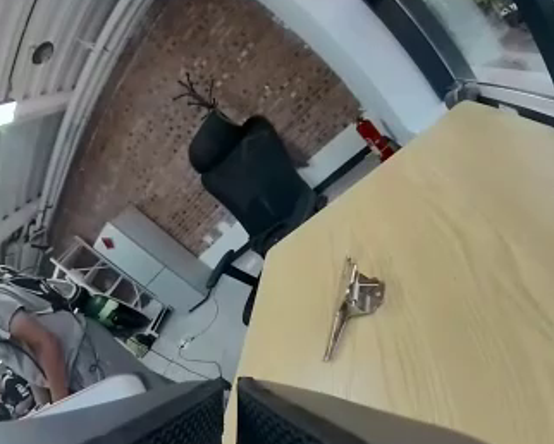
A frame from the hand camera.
Prompt: Say which is nearer to the lens: the spot at (105,18) or the spot at (49,147).
Response: the spot at (105,18)

Prompt: camera to the spot at (105,59) distance pls
Response: 203 cm

Prompt: Does the gap between the lens and the spot at (312,276) exceed 40 cm? (Y/N)
Response: Y

Prompt: does the spot at (465,324) exceed 40 cm in distance from the camera
(Y/N)
Response: N

Prompt: I need to know which is nearer the camera, the spot at (61,238) or the spot at (117,59).
Response: the spot at (117,59)

Prompt: Find the real distance, not the image one, between the spot at (49,147) and the spot at (105,18).
Response: 179 cm

